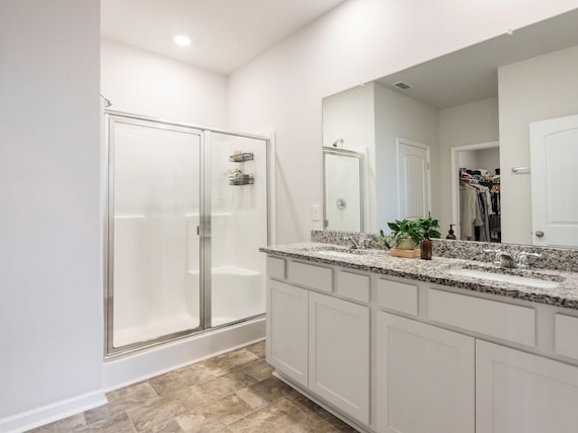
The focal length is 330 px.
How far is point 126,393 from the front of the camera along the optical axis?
2093mm

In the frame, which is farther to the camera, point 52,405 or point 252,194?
point 252,194

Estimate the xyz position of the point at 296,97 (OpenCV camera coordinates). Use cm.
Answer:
(6, -101, 282)

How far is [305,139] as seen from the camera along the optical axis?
2744mm

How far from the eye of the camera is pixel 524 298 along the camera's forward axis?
1097 mm

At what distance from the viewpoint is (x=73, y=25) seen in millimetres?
1869

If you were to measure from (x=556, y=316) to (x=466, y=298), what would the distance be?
0.26 m

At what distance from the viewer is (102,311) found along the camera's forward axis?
204 centimetres

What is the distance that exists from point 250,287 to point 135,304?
3.32ft

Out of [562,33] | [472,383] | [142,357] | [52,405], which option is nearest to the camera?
[472,383]

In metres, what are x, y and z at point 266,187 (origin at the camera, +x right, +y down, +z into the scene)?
(-0.21, -0.27, 3.10)

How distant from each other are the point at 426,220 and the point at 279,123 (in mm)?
1611

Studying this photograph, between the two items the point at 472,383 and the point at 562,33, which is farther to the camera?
the point at 562,33

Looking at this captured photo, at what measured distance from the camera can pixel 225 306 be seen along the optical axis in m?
2.94

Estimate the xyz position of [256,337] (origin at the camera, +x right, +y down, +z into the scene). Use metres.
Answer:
(-0.29, 1.08, 2.94)

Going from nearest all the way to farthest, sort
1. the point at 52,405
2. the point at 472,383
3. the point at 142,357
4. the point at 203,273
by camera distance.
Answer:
the point at 472,383
the point at 52,405
the point at 142,357
the point at 203,273

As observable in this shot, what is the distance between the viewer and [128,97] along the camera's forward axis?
3.00 m

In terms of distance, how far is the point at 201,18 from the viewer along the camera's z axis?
8.52ft

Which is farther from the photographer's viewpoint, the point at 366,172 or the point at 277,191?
the point at 277,191

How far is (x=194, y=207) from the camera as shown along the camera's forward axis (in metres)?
2.76

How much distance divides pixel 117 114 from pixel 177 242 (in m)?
1.10

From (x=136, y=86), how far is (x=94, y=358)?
2334 mm

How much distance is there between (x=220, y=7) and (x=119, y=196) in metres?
1.61
